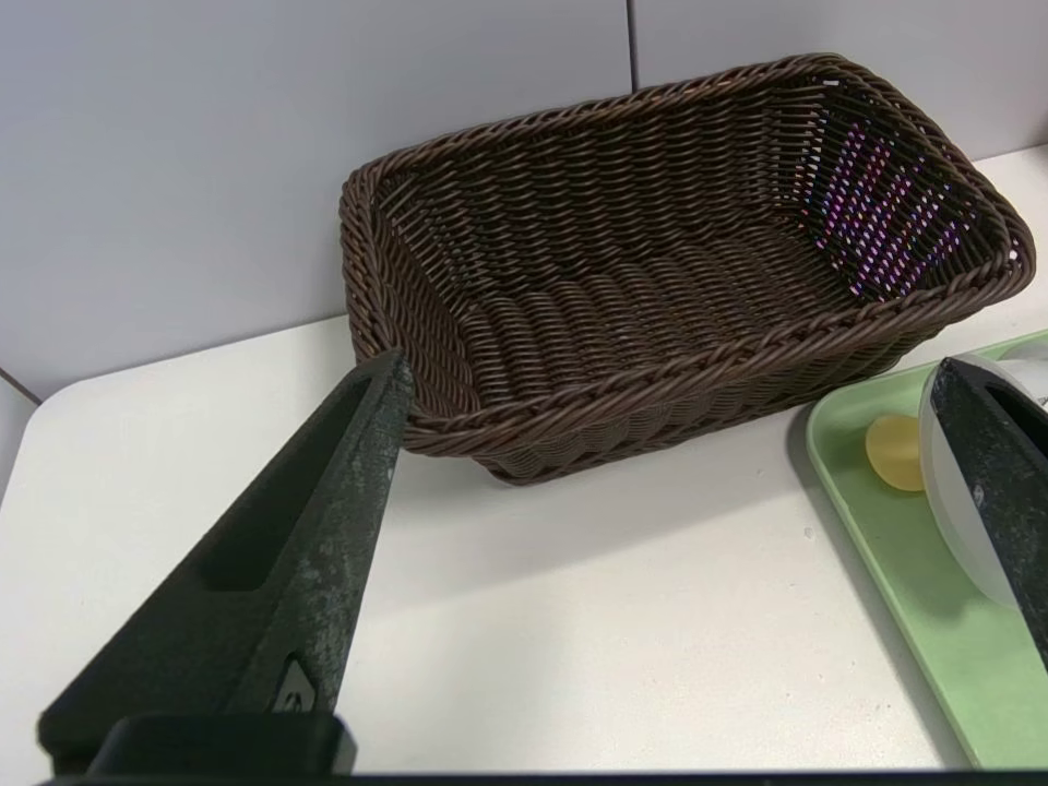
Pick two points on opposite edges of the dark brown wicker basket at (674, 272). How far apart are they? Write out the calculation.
Physical size ≈ 29.9 cm
Edges: (353, 347), (979, 172)
Apparent size = √((979 - 353)² + (347 - 172)²) = 650 px
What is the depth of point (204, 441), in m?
0.406
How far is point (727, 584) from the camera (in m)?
0.326
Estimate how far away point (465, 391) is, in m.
0.380
